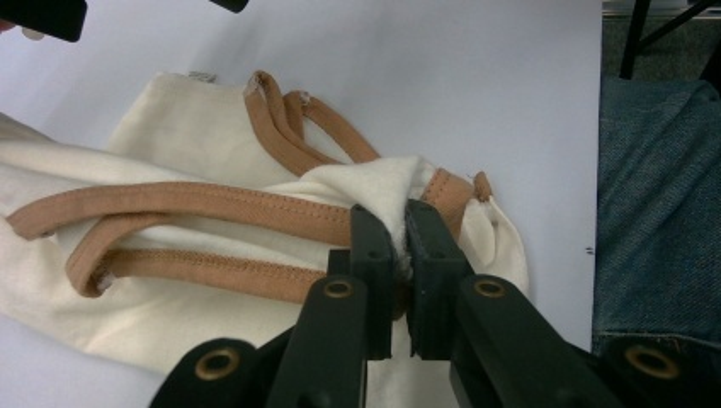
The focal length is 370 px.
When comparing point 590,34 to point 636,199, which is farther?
point 636,199

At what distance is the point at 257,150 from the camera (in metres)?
0.194

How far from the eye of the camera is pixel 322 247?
0.129 meters

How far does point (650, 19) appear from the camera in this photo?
1.037m

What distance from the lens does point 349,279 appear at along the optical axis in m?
0.075

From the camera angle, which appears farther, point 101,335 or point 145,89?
point 145,89

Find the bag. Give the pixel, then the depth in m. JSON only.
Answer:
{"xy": [186, 135], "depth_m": 0.207}

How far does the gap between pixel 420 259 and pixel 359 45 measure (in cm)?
17.4

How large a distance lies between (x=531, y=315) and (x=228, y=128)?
182mm

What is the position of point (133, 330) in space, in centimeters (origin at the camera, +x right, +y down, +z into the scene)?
(-9.5, 5.3, 15.3)

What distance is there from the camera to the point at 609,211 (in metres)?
0.215

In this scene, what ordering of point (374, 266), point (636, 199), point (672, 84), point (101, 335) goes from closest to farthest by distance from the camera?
point (374, 266)
point (101, 335)
point (636, 199)
point (672, 84)

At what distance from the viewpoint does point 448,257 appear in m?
0.078

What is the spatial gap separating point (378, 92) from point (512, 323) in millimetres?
160

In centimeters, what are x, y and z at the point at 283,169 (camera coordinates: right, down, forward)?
(-3.9, -1.8, 18.7)

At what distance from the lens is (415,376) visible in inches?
5.32

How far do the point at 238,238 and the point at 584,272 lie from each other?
132mm

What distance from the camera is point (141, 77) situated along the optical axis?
9.45 inches
